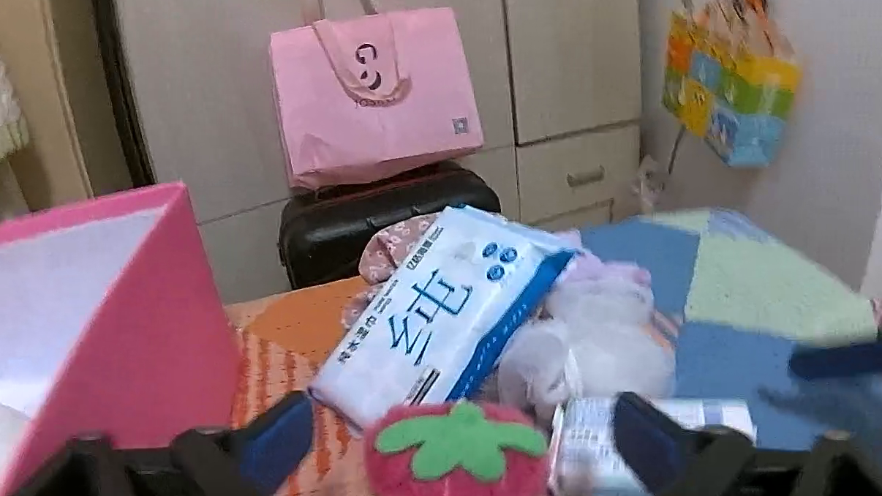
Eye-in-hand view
From the middle of the image, which direction, right or left, should a sideways sweep go so that it meets the fluffy white soft toy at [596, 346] on its way to the border? Format: JSON
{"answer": "right"}

Which way do you tap the plush strawberry at [453, 475], left or right in this view, to close the gap between it and the fluffy white soft toy? Format: JSON
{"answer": "right"}

